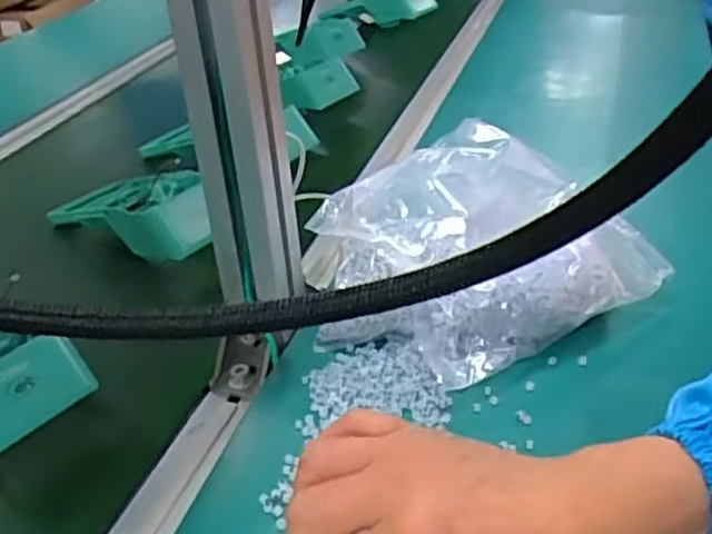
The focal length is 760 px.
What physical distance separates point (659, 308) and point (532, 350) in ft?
0.35

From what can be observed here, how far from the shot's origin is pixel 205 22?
39.7 centimetres

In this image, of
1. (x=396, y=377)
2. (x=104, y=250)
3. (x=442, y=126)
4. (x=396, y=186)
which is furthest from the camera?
(x=442, y=126)

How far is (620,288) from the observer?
51.8 centimetres

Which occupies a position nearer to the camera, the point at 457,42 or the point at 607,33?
the point at 457,42

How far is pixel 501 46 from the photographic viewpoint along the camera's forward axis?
1.11 meters

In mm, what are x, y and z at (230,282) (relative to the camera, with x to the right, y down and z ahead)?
(-79, 9, 482)

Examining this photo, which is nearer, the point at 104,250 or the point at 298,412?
the point at 298,412

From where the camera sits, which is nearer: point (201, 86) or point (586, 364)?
point (201, 86)

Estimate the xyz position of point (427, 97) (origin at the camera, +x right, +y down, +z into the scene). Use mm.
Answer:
(90, -213, 956)

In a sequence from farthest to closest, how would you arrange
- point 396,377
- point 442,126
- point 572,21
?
point 572,21, point 442,126, point 396,377

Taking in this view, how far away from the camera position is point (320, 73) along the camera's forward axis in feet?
2.81

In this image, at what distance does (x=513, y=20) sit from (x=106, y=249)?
78.7cm

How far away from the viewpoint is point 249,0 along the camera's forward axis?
1.312ft

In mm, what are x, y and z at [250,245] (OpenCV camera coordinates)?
(-65, -13, 473)

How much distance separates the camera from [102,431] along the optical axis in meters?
0.47

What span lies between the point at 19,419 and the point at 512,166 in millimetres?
363

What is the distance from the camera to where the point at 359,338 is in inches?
19.96

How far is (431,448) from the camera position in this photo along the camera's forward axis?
1.042 feet

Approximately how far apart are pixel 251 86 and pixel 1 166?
58.7 cm

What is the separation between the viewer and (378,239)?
1.655 feet

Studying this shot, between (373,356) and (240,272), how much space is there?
3.97 inches

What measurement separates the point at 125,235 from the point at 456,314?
0.966 ft
